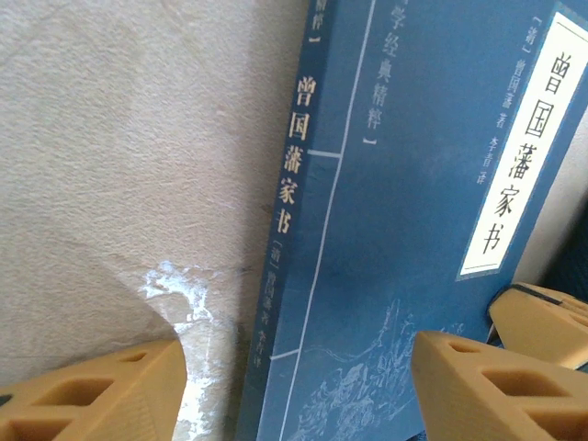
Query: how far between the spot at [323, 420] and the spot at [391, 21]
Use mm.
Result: 112 mm.
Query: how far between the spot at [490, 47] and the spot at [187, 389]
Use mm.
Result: 121 mm.
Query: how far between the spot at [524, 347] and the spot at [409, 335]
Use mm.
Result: 49 mm.
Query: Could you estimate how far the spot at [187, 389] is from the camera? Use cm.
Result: 9.9 cm.
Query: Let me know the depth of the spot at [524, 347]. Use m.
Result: 0.135 m.
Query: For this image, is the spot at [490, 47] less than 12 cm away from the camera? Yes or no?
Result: Yes.
